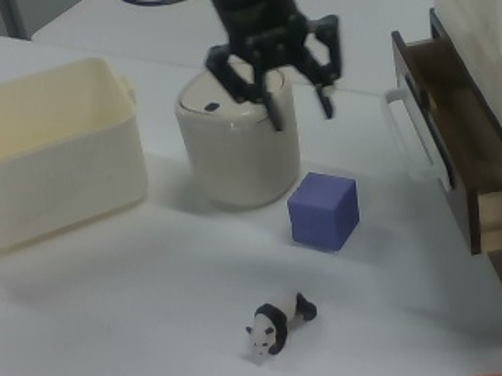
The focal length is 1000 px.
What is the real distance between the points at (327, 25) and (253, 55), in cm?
7.7
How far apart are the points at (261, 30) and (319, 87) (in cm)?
9.5
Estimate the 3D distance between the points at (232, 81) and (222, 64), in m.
0.02
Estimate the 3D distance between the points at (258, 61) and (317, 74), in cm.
5.9
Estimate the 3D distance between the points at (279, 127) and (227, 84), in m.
0.07
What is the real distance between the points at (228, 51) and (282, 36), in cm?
6.0
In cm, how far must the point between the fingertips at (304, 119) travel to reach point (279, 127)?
2.7
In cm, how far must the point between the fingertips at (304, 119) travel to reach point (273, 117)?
3.4
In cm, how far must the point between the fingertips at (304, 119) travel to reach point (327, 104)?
3.6
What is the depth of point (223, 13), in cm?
92.0
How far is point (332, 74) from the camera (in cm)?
97.1
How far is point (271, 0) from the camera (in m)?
0.91
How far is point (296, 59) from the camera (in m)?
0.96
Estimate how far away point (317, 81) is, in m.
0.98
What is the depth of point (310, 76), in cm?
97.5
